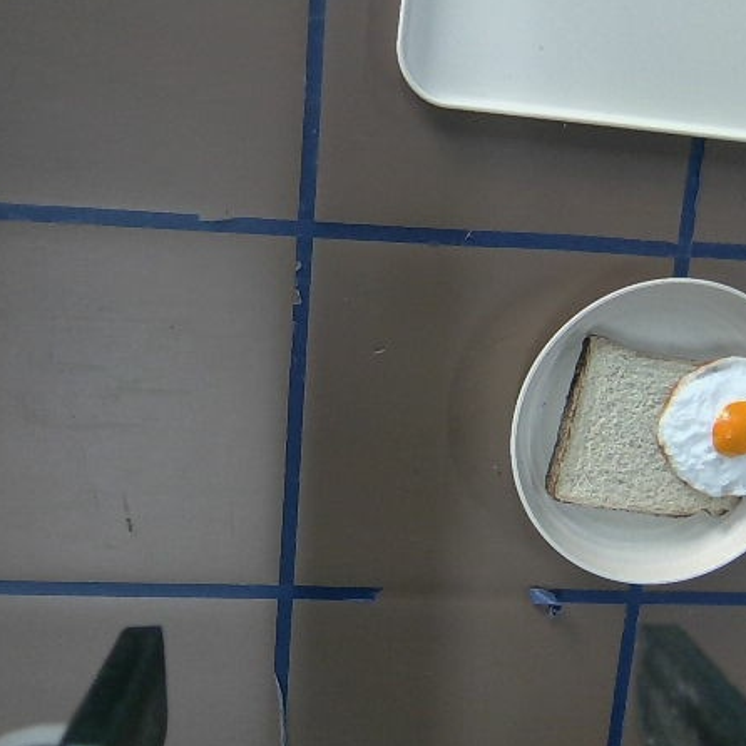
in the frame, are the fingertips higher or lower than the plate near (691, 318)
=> lower
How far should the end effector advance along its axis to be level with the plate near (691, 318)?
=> around 34.0 cm
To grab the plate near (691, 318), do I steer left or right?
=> right
